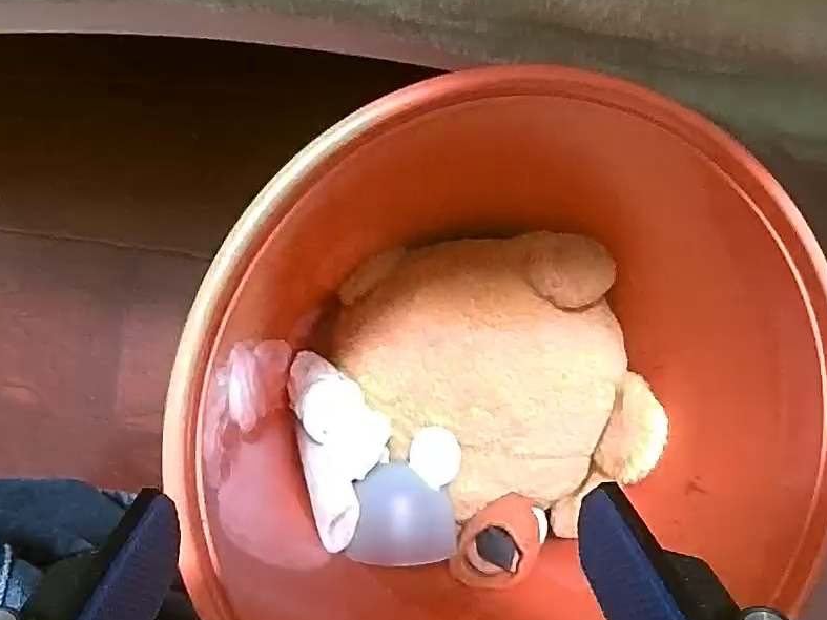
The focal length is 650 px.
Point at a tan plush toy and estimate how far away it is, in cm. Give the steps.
Position in the image: (496, 342)
Edges: (447, 241), (536, 503)
Span in the image = sqrt((536 - 447)^2 + (503 - 241)^2) = 277 px
Real span ≈ 14.5 cm
Distance from the camera = focal length * real span / span in the image = 650 * 14.5 / 277 = 34.0 cm
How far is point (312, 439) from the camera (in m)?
0.314
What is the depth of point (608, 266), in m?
0.297
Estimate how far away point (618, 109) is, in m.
0.188
